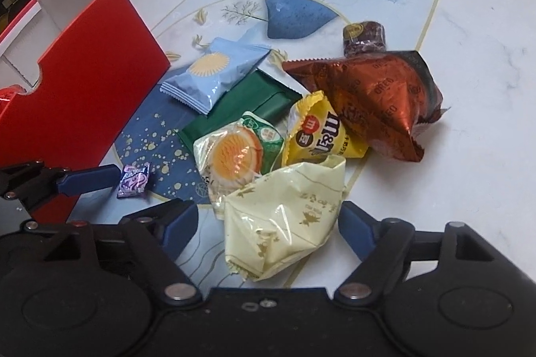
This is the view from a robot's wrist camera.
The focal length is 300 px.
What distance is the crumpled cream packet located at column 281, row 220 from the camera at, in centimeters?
12.9 centimeters

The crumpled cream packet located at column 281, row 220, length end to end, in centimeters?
6.1 centimeters

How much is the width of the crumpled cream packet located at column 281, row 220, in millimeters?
42 millimeters

